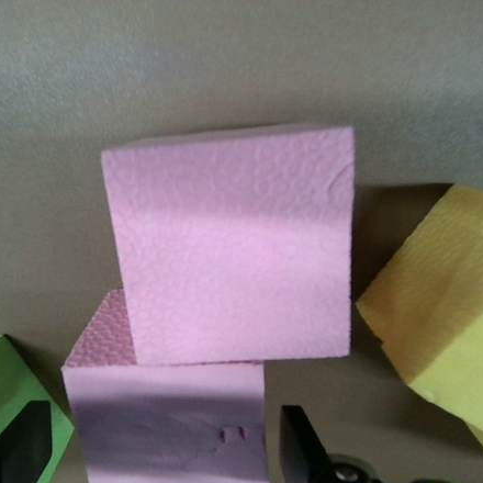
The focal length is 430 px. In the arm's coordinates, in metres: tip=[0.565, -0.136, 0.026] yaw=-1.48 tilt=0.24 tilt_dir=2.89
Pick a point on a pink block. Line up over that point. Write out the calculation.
Pink block: pixel (172, 434)
Going straight down, the gripper lands at: (165, 429)
Offset right in the picture ≈ 0.007 m
Offset up in the picture ≈ 0.020 m
Picture right, in the arm's axes = (cos(yaw), sin(yaw)) = (cos(-1.48), sin(-1.48)) = (0.091, -0.996)
Picture up, in the arm's axes = (-sin(yaw), cos(yaw)) = (0.996, 0.091)
Move = offset right × picture right + offset up × picture up = 0.007 × (0.091, -0.996) + 0.020 × (0.996, 0.091) = (0.021, -0.005) m
Goal = tip + move = (0.565, -0.136) + (0.021, -0.005) = (0.586, -0.141) m
Length of the move = √(0.021² + (-0.005)²) = 0.022 m
Lined up before the move (within 0.02 m)? 0.022 ≥ 0.02, so no
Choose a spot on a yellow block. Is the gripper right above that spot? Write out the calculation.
Yellow block: pixel (450, 307)
Going straight down, the gripper lands at: (165, 429)
Offset right in the picture ≈ 0.087 m
Offset up in the picture ≈ 0.060 m
Picture right, in the arm's axes = (cos(yaw), sin(yaw)) = (cos(-1.48), sin(-1.48)) = (0.091, -0.996)
Picture up, in the arm's axes = (-sin(yaw), cos(yaw)) = (0.996, 0.091)
Move = offset right × picture right + offset up × picture up = 0.087 × (0.091, -0.996) + 0.060 × (0.996, 0.091) = (0.068, -0.081) m
Goal = tip + move = (0.565, -0.136) + (0.068, -0.081) = (0.633, -0.217) m
Length of the move = √(0.068² + (-0.081)²) = 0.106 m
Lined up (within 0.02 m)? 0.106 ≥ 0.02, so no
